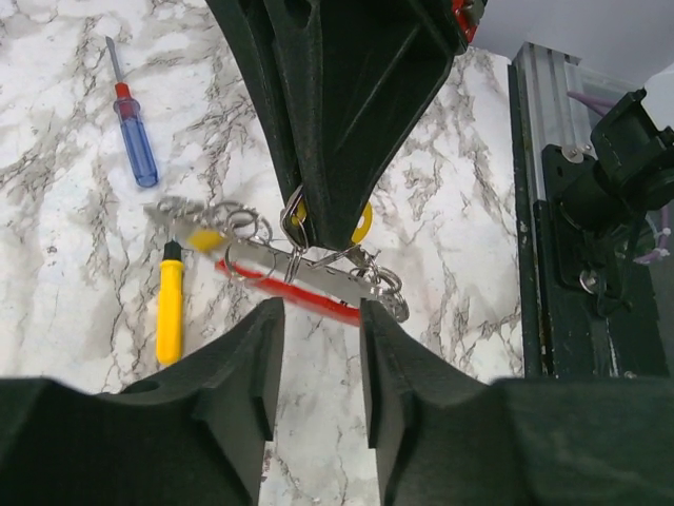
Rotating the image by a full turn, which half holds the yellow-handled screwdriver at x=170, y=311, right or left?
Left.
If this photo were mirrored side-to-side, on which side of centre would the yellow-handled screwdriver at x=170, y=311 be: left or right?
Right.
